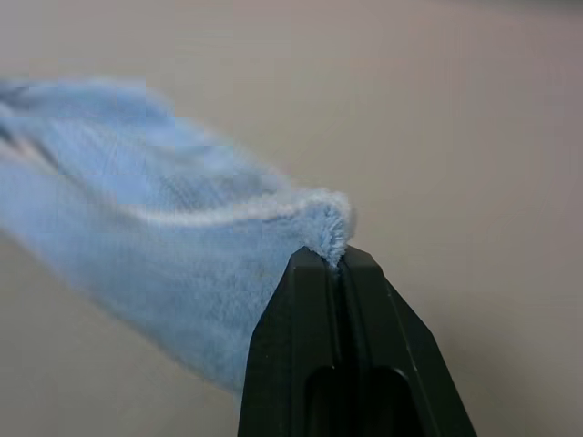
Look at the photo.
Operator: Does the gap between the lens and the surface at x=316, y=313 exceed 2 inches?
A) Yes
B) No
Robot: A
Operator: Does the gap between the lens and the surface at x=338, y=208 exceed 5.4 inches?
A) No
B) Yes
Robot: A
Operator: Does the gap between the lens and the surface at x=296, y=304 exceed 2.1 inches?
A) No
B) Yes
Robot: B
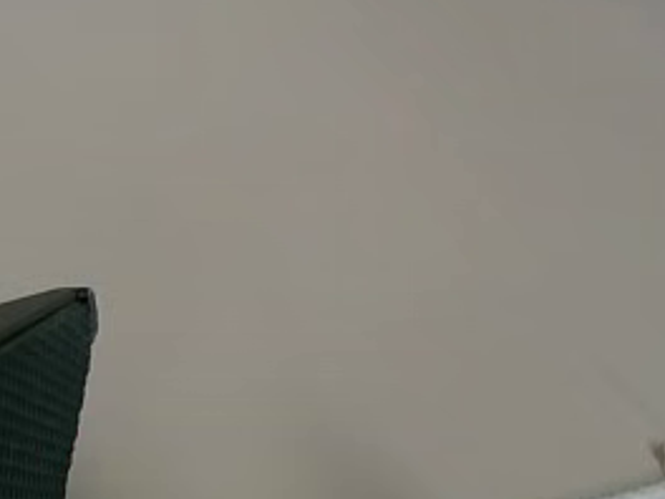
Operator: Does the gap between the lens and the surface at x=51, y=454 exceed 3 inches?
A) Yes
B) No
Robot: A
Operator: Does the gap between the lens and the surface at x=608, y=399 exceed 20 inches?
A) No
B) Yes
Robot: A
Operator: Does the gap between the lens and the surface at x=59, y=404 exceed 5 inches?
A) No
B) Yes
Robot: A
